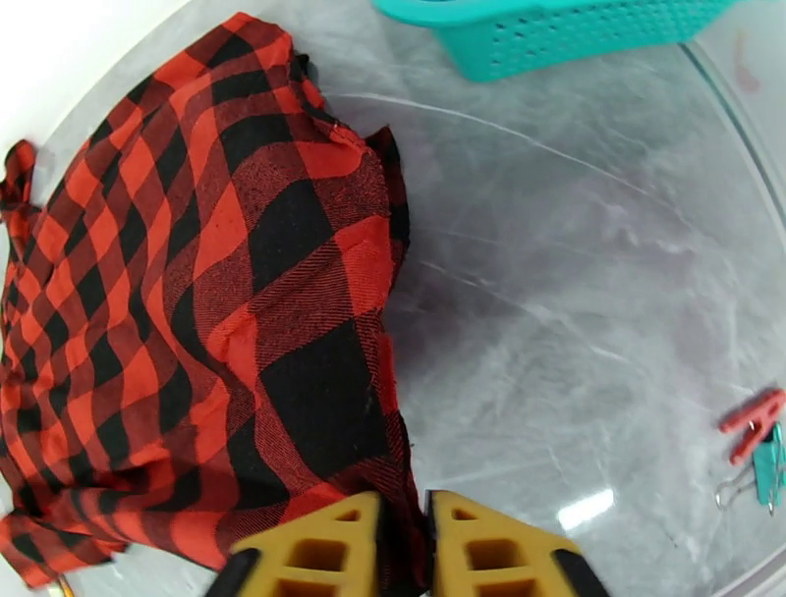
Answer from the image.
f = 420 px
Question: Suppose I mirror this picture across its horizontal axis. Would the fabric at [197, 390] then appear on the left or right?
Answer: left

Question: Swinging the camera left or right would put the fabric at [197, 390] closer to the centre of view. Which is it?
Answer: left

